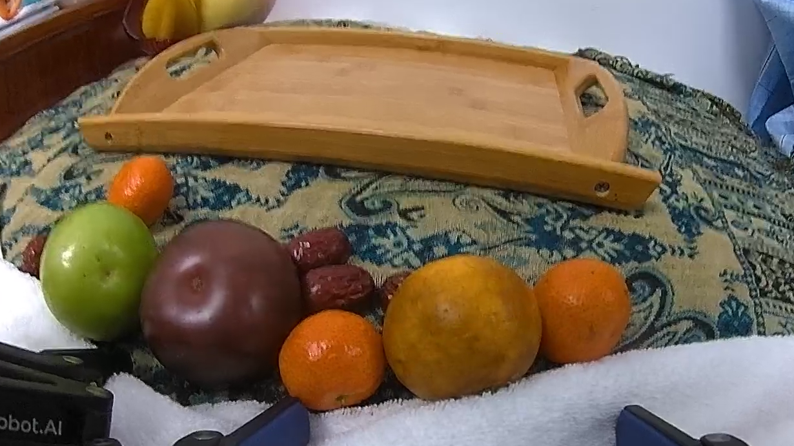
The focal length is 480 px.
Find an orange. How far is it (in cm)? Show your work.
Position in the image: (330, 358)
Endpoints: (322, 311), (341, 407)
Apparent size = √((341 − 322)² + (407 − 311)²) = 98 px
Real size ≈ 3.3 cm
Depth = focal length × real size / apparent size = 480 × 3.3 / 98 = 16.2 cm
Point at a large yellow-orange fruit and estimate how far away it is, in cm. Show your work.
Position in the image: (463, 320)
Endpoints: (384, 344), (537, 306)
Apparent size = √((537 − 384)² + (344 − 306)²) = 158 px
Real size ≈ 5.1 cm
Depth = focal length × real size / apparent size = 480 × 5.1 / 158 = 15.5 cm
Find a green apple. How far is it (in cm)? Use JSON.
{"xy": [97, 256], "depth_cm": 14.7}
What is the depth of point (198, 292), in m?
0.15
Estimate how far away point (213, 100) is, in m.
0.31
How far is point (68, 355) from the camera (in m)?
0.12
